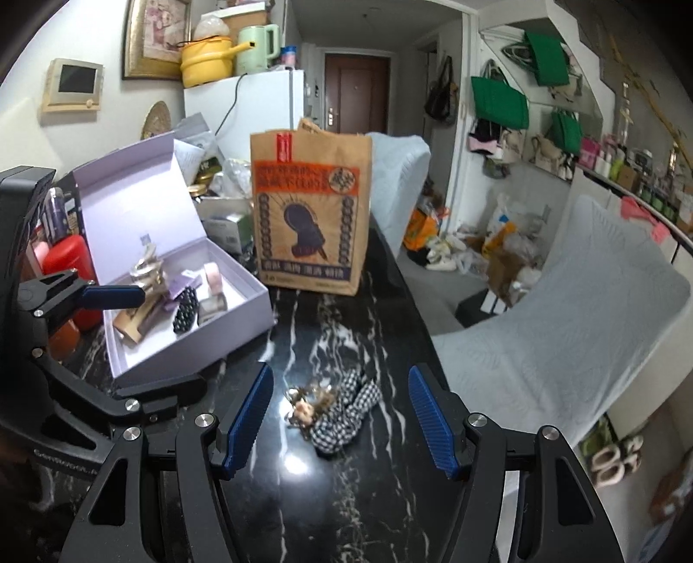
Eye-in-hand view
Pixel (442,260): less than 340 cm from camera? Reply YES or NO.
YES
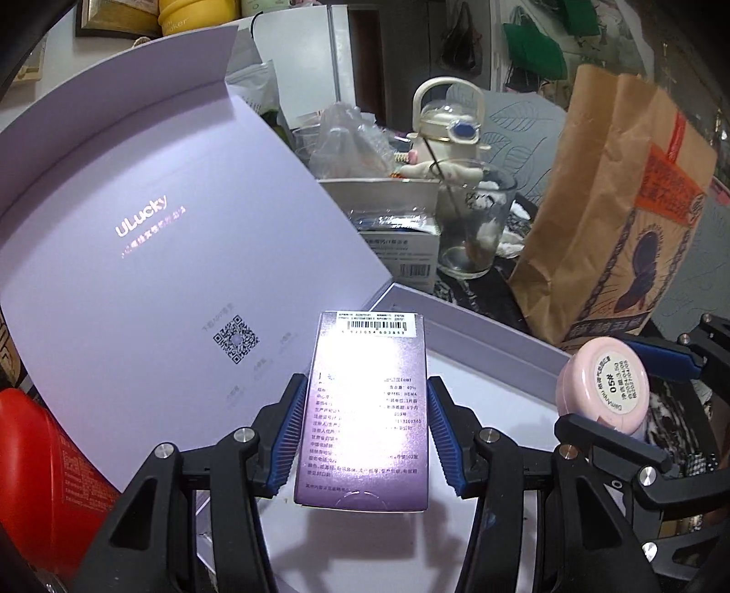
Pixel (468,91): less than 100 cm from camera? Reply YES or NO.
YES
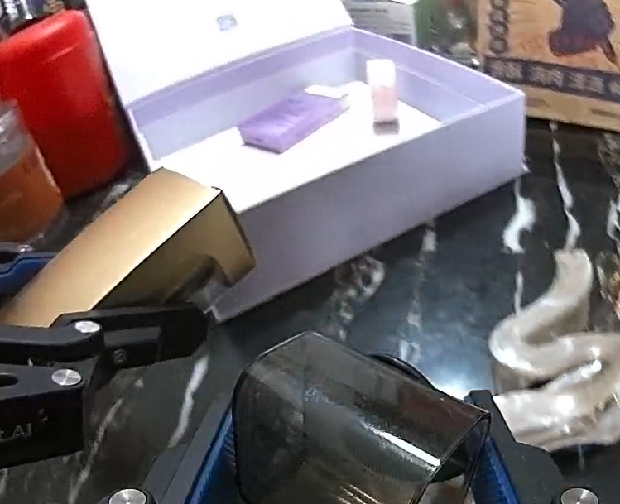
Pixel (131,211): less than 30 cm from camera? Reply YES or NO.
YES
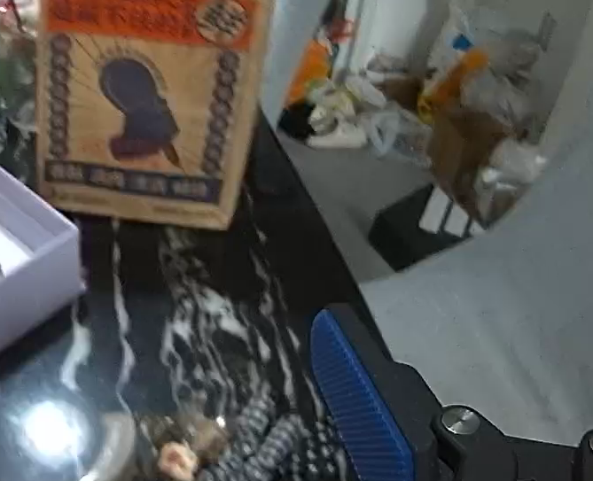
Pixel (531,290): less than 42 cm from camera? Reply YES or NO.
NO
